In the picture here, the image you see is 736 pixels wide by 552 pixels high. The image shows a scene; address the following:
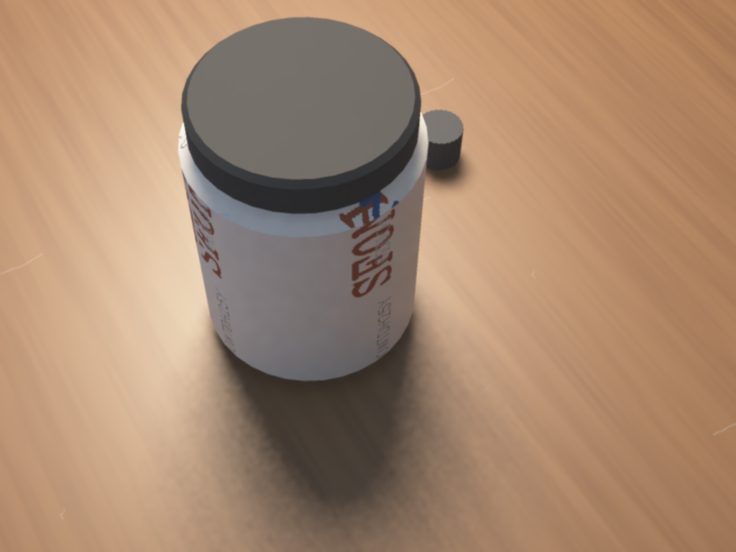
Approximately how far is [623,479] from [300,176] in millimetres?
161

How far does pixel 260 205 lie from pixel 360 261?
0.130 feet

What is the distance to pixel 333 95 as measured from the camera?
0.318 metres

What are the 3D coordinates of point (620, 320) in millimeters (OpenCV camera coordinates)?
(97, 17, 404)

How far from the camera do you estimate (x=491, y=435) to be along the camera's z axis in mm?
375

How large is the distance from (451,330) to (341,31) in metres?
0.125

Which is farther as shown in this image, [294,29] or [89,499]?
[89,499]

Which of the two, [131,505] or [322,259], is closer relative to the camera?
[322,259]

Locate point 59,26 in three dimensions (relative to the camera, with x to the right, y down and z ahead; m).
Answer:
(-0.145, -0.117, 0.496)

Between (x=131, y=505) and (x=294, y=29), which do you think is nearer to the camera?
(x=294, y=29)

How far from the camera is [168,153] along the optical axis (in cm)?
45.1

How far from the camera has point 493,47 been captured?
0.492m

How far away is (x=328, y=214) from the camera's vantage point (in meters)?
0.311

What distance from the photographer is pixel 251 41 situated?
0.331m

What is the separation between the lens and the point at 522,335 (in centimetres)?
39.9

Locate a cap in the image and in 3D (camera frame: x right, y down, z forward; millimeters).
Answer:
[443,139], at (31, -56, 435)

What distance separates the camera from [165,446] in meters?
0.370

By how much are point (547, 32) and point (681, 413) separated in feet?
0.670
